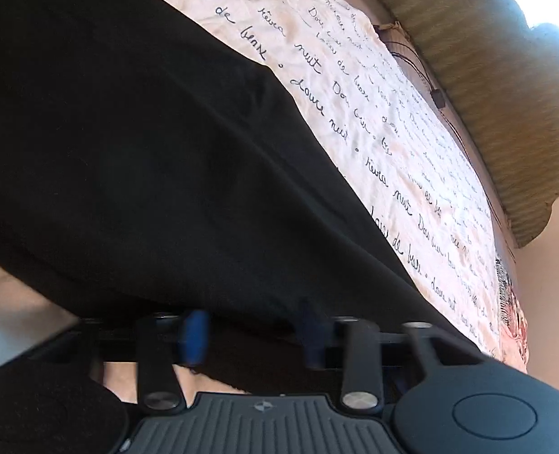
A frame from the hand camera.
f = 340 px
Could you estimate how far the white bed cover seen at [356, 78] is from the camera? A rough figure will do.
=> Somewhere near 17 in.
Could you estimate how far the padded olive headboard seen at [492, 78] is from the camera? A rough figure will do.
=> Somewhere near 48 in.
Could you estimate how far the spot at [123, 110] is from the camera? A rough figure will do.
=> Somewhere near 6 in.
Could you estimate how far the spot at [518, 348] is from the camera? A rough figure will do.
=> Somewhere near 38 in.
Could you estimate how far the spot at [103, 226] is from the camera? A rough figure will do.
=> Somewhere near 5 in.
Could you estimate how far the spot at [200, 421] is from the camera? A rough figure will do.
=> Somewhere near 2 in.
